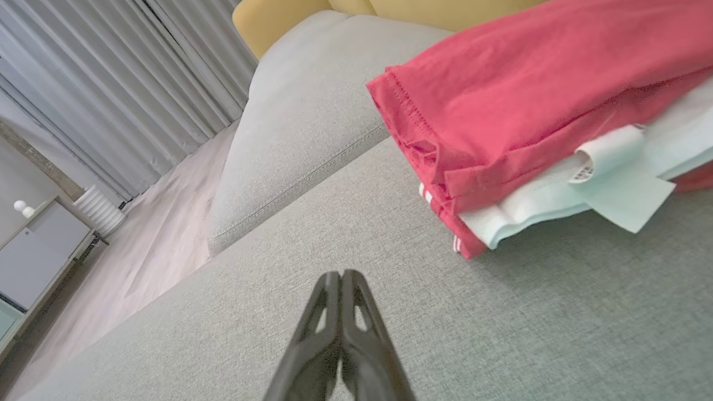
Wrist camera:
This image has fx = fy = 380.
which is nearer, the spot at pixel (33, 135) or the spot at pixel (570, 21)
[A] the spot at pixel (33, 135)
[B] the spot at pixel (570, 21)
[B] the spot at pixel (570, 21)

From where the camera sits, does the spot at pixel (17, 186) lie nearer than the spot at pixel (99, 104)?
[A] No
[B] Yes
[B] Yes

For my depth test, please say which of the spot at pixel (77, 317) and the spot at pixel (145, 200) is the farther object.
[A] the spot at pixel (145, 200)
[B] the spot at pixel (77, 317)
[A] the spot at pixel (145, 200)

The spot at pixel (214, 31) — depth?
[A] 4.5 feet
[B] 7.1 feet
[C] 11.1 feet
[C] 11.1 feet

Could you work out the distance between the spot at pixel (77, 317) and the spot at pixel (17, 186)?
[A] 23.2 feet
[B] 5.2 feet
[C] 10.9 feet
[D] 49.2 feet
[B] 5.2 feet

